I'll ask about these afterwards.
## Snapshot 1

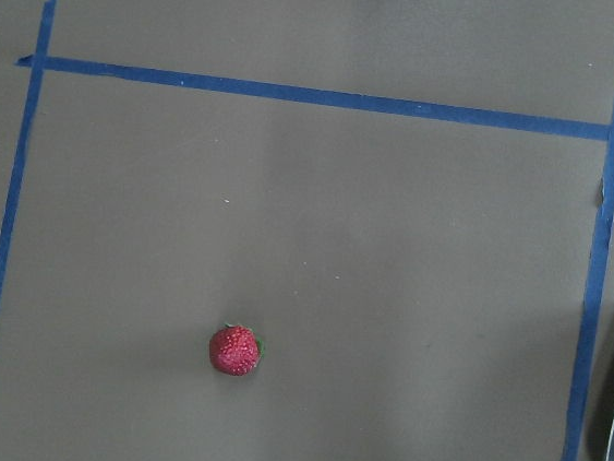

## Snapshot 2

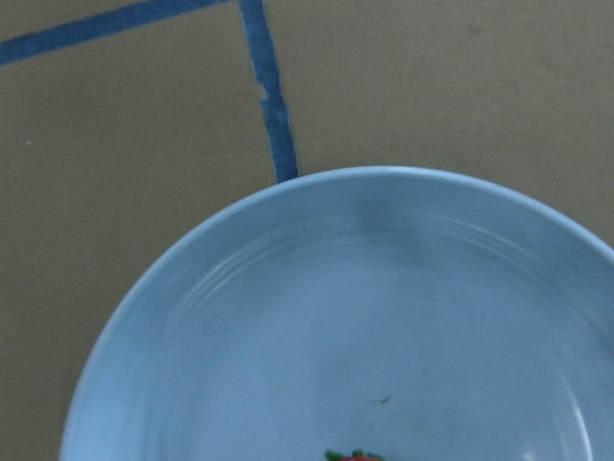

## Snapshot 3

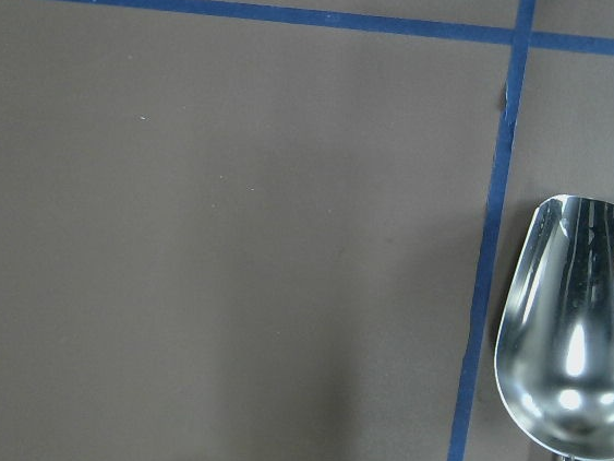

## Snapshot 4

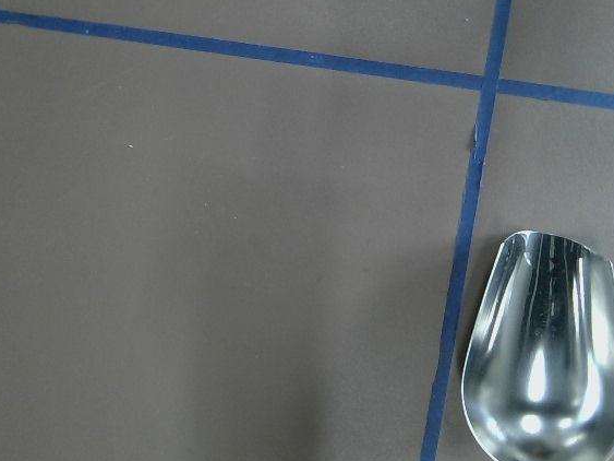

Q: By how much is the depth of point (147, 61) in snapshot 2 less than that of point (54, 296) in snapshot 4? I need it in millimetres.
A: 168 mm
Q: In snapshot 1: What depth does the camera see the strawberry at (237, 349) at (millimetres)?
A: about 315 mm
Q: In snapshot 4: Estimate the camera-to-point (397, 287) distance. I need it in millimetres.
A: about 344 mm
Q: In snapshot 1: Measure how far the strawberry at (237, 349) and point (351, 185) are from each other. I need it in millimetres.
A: about 127 mm
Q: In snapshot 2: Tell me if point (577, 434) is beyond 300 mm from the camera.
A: no
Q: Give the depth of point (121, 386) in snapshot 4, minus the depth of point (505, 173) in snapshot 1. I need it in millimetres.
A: 48 mm
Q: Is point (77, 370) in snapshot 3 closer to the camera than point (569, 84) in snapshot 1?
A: no
